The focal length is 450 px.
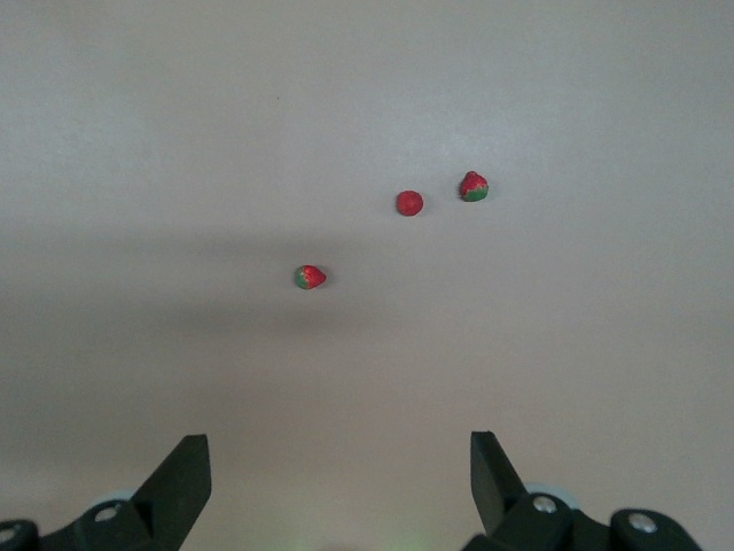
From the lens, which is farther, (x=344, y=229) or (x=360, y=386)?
(x=360, y=386)

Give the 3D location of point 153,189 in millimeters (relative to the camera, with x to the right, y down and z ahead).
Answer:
(-279, -112, 568)

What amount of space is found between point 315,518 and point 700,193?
2.274ft

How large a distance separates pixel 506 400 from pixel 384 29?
50.4cm

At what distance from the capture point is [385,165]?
0.555 m

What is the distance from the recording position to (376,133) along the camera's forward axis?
54.7cm

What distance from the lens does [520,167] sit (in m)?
0.551

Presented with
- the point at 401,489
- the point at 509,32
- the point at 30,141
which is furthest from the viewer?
the point at 401,489

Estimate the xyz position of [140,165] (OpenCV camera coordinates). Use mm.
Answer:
(-292, -142, 561)

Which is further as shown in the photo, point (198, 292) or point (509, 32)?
point (198, 292)

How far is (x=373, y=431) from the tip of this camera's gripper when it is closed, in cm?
49.7

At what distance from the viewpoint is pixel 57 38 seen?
0.530 meters

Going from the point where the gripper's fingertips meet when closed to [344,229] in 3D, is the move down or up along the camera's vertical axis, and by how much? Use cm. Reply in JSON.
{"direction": "up", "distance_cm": 12.2}

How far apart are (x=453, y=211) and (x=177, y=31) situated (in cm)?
39.9

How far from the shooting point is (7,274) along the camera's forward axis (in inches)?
23.49

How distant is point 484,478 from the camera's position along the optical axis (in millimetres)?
131

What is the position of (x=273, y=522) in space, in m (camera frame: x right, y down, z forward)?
(-0.147, 0.374, 0.671)

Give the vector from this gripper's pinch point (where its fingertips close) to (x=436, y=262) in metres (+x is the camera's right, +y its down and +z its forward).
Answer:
(0.097, -0.079, 0.415)

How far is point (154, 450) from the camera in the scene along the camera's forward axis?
0.650 metres

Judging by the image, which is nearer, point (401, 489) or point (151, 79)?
point (151, 79)

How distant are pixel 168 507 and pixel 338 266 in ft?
1.542

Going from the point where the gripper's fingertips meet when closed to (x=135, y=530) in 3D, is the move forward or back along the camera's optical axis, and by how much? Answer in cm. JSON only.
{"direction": "back", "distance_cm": 6.5}

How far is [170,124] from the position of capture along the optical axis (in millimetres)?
549

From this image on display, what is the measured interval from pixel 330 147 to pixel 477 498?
1.574ft

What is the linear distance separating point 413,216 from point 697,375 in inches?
17.67

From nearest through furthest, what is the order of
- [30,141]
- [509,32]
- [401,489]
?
[509,32], [30,141], [401,489]

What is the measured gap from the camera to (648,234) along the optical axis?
0.564m
